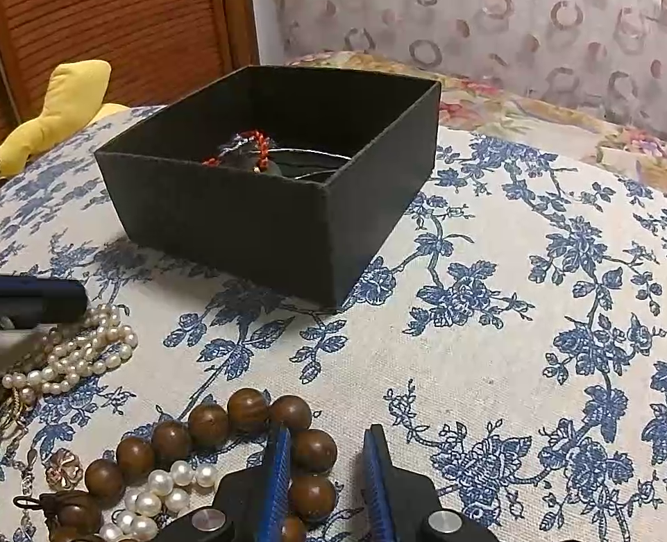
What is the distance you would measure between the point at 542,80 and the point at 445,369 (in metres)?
2.001

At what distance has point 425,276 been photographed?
0.588ft

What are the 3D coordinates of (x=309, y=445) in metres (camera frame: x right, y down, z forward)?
(-0.007, 0.049, 0.114)

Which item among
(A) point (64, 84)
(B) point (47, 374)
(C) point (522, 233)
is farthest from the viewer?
(A) point (64, 84)

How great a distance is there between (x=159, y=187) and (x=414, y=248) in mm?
115

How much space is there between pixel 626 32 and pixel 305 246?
2.017 meters

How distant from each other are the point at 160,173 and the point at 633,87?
2.062 meters

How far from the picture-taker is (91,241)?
221 mm

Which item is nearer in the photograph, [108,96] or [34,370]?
[34,370]

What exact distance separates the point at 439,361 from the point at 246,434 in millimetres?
71

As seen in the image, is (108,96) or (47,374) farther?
(108,96)

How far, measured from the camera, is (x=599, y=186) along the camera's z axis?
0.236 meters

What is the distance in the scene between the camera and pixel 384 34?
1.857 meters

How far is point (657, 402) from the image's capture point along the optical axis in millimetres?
123

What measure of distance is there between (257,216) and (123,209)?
8.9 centimetres

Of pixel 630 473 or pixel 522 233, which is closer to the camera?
pixel 630 473

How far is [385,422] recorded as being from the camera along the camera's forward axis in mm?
130

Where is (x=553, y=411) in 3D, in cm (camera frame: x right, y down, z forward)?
(7.6, 4.5, 12.7)

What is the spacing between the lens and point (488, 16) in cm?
159.0

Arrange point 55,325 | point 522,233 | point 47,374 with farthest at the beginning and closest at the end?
point 522,233, point 55,325, point 47,374

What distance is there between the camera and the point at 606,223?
0.206 m

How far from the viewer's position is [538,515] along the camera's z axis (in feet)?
0.330

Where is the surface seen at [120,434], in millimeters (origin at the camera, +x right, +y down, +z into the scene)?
(-76, 56, 129)
